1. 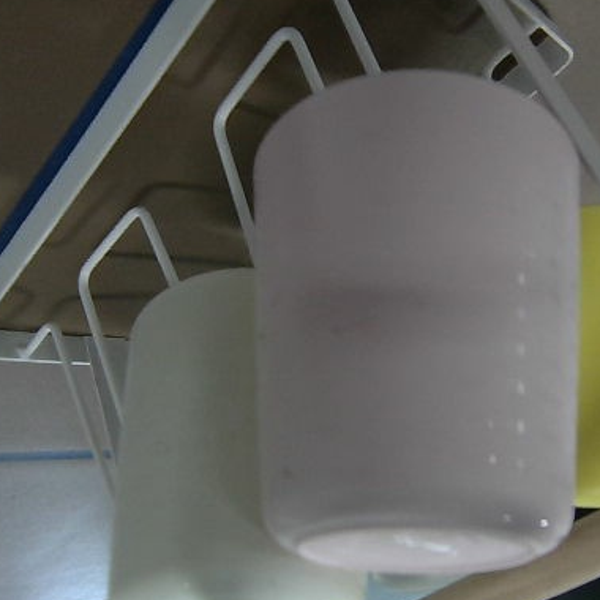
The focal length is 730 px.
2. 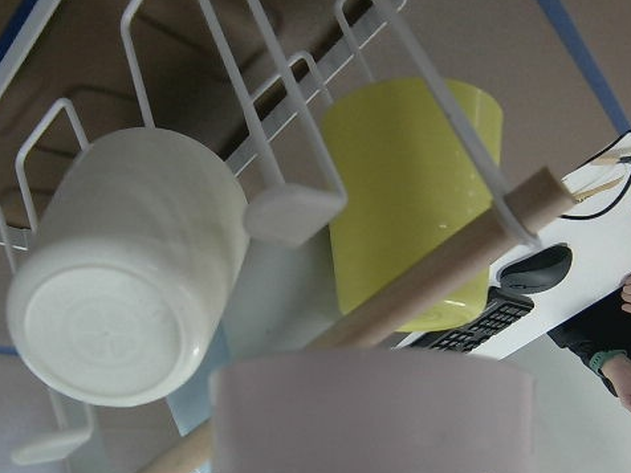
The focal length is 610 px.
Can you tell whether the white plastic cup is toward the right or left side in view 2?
left
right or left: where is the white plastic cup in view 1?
right
